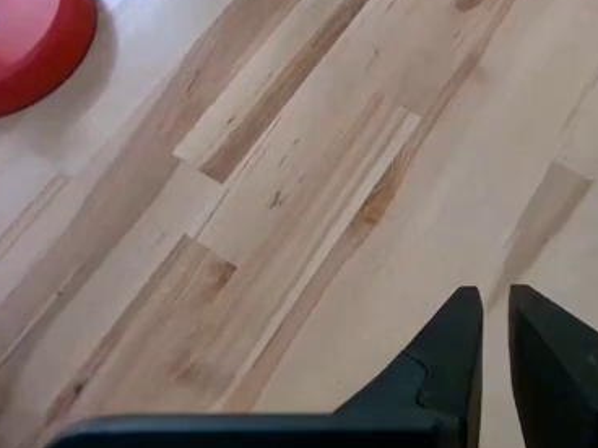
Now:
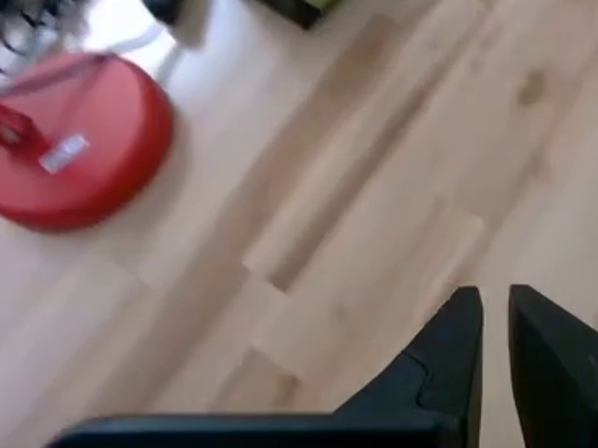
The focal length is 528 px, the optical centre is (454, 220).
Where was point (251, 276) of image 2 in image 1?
[182, 166]
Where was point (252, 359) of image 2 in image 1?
[185, 247]
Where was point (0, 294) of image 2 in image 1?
out of view
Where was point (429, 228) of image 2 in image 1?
[366, 122]
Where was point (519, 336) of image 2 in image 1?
on the gripper
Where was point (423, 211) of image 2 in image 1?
[360, 107]
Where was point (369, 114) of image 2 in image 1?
[307, 11]
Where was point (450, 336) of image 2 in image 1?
on the gripper
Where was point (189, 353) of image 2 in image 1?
[118, 240]
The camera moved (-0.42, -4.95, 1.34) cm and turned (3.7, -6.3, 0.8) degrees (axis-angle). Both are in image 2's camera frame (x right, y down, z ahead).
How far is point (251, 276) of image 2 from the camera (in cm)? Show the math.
In image 1: (182, 166)
Lens distortion: small
With the camera's turn undone = (182, 166) rotated by (-3.7, 6.3, -0.8) degrees = (252, 205)
Disparity in y = 205 − 276 = -71 px
Pixels from centre = 205 − 220 = -15 px
Depth = (focal length × move down − pixels from centre × move ahead) ÷ disparity = (528 × (-4.95) − (-15) × 1.34) ÷ (-71) = (-2613.6 − (-20.1)) ÷ (-71) = -2593.5 ÷ (-71) = 36.5 cm
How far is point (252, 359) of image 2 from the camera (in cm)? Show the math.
In image 1: (185, 247)
Lens distortion: small
With the camera's turn undone = (185, 247) rotated by (-3.7, 6.3, -0.8) degrees = (254, 282)
Disparity in y = 282 − 359 = -77 px
Pixels from centre = 282 − 220 = 62 px
Depth = (focal length × move down − pixels from centre × move ahead) ÷ disparity = (528 × (-4.95) − 62 × 1.34) ÷ (-77) = (-2613.6 − 83.08) ÷ (-77) = -2696.68 ÷ (-77) = 35.0 cm
